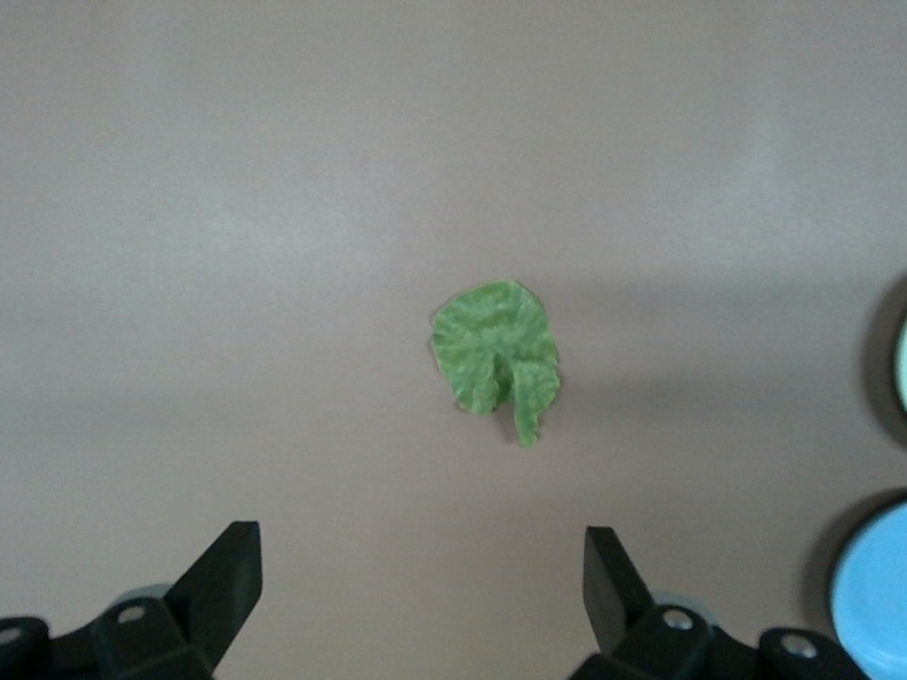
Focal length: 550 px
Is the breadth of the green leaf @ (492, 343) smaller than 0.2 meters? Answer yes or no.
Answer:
Yes.
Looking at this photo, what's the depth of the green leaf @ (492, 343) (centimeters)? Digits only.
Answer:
47.0
